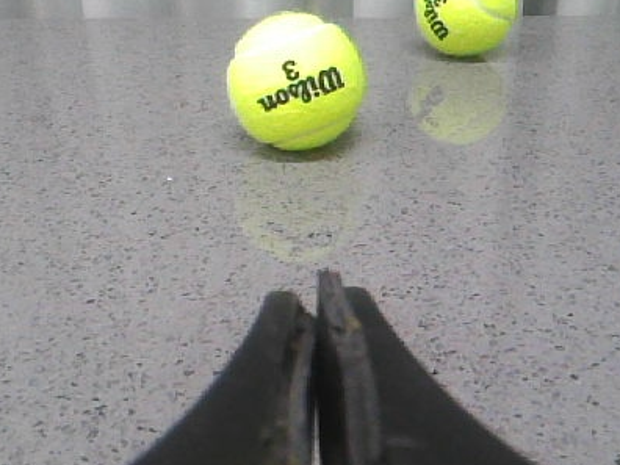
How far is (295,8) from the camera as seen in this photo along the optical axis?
0.66 metres

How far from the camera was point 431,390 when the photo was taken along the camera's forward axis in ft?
0.29

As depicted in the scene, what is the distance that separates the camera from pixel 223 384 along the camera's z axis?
91mm

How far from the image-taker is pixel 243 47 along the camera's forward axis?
0.38 metres

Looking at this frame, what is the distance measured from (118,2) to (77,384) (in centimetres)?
48.3

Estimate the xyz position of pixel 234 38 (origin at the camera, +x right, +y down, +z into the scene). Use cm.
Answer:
(-6.0, -15.3, 59.7)

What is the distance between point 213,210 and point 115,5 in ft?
1.25

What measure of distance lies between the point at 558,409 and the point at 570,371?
18mm

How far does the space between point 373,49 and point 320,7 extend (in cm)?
12.6

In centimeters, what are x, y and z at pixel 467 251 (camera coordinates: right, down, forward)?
(6.2, 0.7, 30.5)

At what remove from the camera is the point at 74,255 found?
30.9 cm

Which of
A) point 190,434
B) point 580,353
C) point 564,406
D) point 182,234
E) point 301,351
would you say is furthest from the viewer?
point 182,234

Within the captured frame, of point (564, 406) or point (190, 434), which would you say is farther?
point (564, 406)

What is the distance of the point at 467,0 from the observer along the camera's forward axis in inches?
19.38

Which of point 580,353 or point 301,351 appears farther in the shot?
point 580,353

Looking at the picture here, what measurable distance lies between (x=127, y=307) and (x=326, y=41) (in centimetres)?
16.6

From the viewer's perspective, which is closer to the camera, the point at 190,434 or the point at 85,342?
the point at 190,434

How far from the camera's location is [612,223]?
32.2 cm

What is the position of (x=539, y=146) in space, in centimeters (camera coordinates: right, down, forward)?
(11.8, -4.4, 39.4)

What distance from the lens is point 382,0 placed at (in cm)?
64.1

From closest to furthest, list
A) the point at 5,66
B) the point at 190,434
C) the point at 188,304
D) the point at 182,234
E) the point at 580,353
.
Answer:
the point at 190,434 < the point at 580,353 < the point at 188,304 < the point at 182,234 < the point at 5,66

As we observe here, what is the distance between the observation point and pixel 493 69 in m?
0.51

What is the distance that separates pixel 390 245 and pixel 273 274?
0.05 metres
